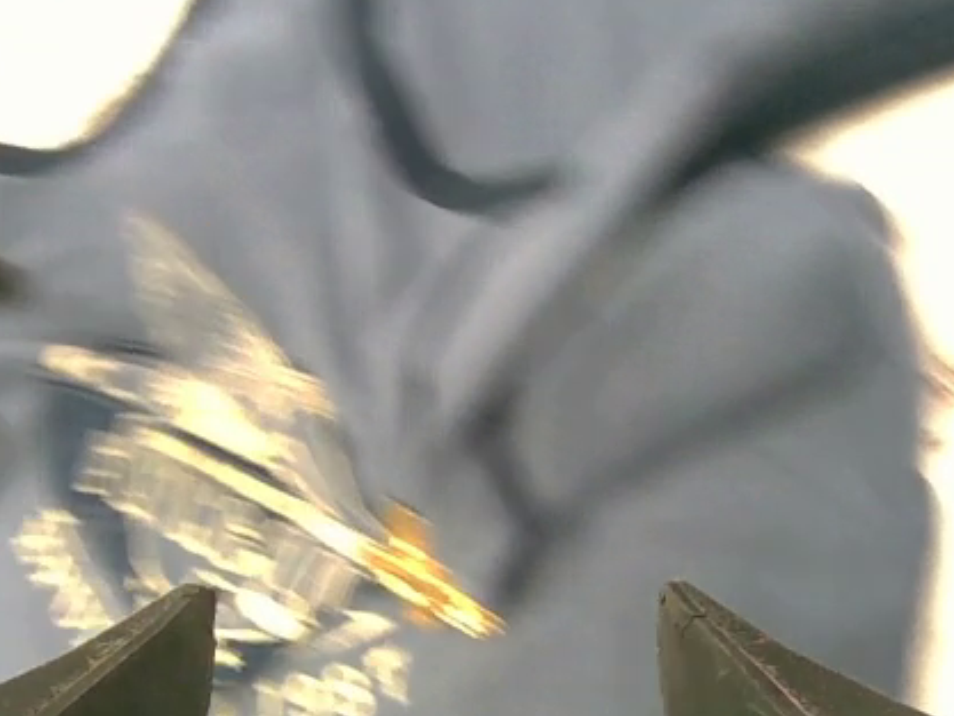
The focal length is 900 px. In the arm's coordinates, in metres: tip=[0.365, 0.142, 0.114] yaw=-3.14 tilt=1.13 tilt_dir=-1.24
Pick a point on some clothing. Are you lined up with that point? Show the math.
Clothing: pixel (623, 351)
Spot straight below the gripper: (653, 612)
Error right in the picture ≈ -0.003 m
Error up in the picture ≈ 0.067 m
Picture right, in the arm's axes = (cos(yaw), sin(yaw)) = (cos(-3.14), sin(-3.14)) = (-1.000, -0.002)
Picture up, in the arm's axes = (-sin(yaw), cos(yaw)) = (0.002, -1.000)
Move = error right × picture right + error up × picture up = -0.003 × (-1.000, -0.002) + 0.067 × (0.002, -1.000) = (0.003, -0.067) m
Target = tip + move = (0.365, 0.142) + (0.003, -0.067) = (0.368, 0.075) m
Length of the move = √(0.003² + (-0.067)²) = 0.067 m
Lined up (within 0.02 m)? 0.067 ≥ 0.02, so no
